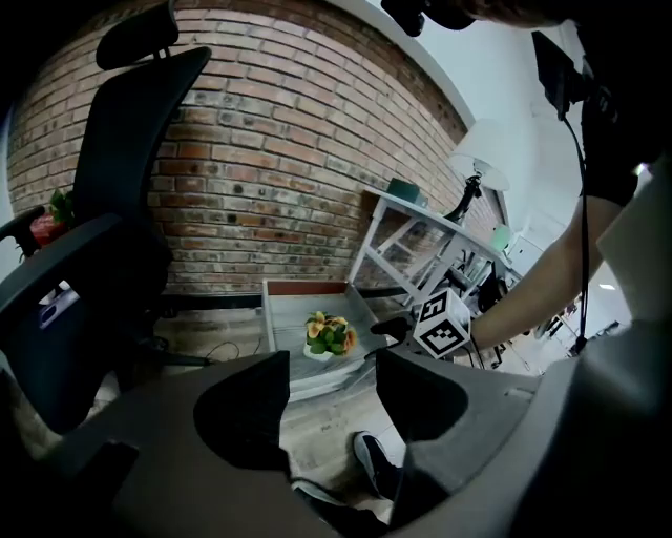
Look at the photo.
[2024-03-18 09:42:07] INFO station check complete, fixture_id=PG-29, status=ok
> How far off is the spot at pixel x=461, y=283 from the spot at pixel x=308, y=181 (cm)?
144.2 cm.
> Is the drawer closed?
No, it's open.
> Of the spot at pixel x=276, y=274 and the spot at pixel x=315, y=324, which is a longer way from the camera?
The spot at pixel x=276, y=274.
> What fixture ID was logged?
The logged fixture ID is PG-29.
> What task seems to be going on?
Someone seems to be placing a small potted flower arrangement in an open drawer, or taking it out.
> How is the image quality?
Strong fisheye distortion with dark edges.
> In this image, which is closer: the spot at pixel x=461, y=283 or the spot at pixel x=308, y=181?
The spot at pixel x=308, y=181.
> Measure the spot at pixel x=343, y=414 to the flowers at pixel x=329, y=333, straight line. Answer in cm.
54.4 cm.
